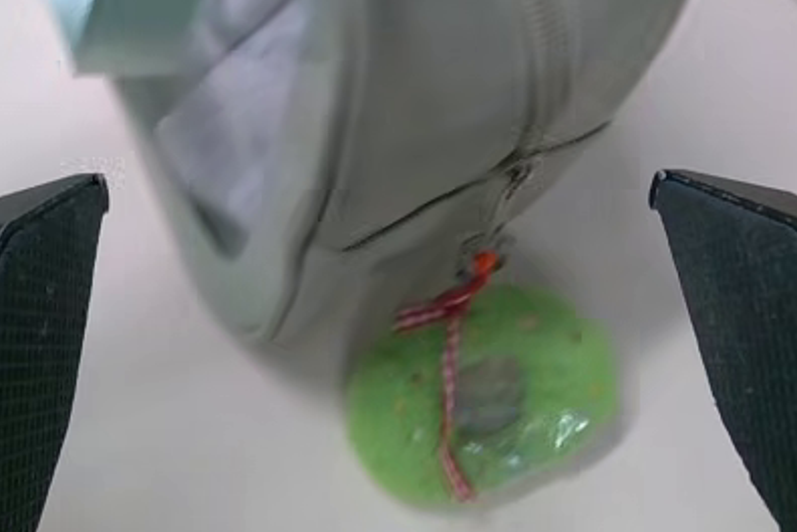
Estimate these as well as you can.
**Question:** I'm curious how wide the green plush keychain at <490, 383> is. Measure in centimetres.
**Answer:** From the image, the width of the green plush keychain at <490, 383> is estimated at 5.5 cm.

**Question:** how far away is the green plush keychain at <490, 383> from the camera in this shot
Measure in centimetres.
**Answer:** Along the camera's viewing axis, the green plush keychain at <490, 383> is 23.3 cm out.

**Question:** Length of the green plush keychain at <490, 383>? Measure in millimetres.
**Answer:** The longest measurement of the green plush keychain at <490, 383> is around 78 mm.

